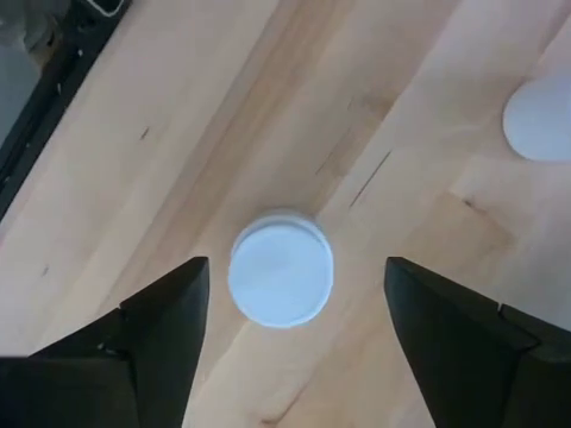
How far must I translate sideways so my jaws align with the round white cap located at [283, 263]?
Left 0.6cm
